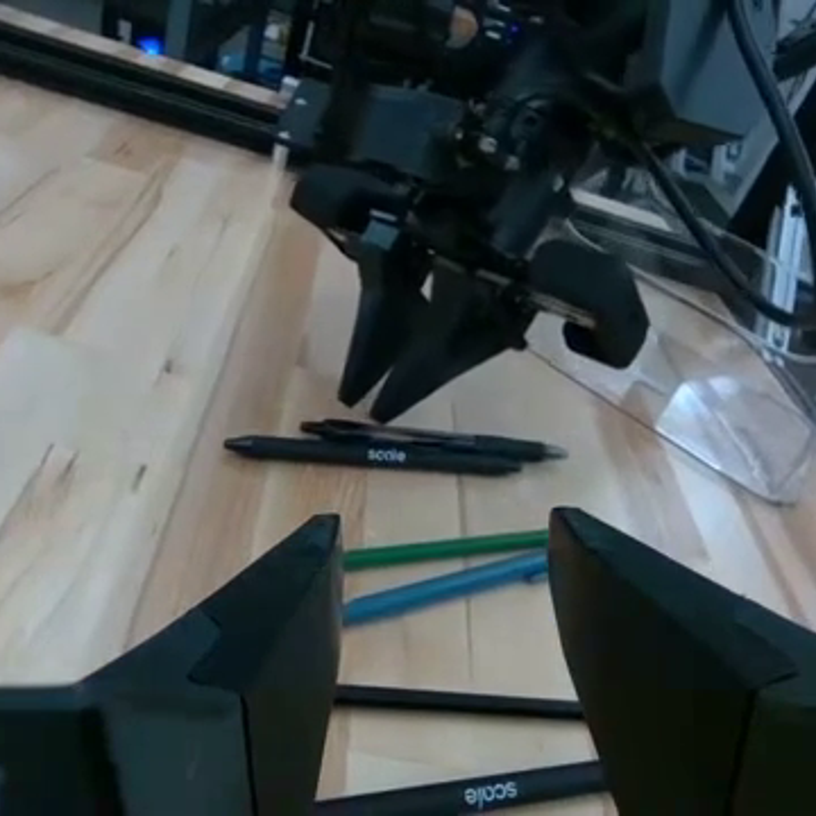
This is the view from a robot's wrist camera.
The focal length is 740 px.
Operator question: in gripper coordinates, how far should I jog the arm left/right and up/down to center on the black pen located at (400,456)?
right: 1mm, then down: 82mm

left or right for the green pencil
right

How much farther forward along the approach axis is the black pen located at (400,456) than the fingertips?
224mm

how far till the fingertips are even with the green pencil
180mm

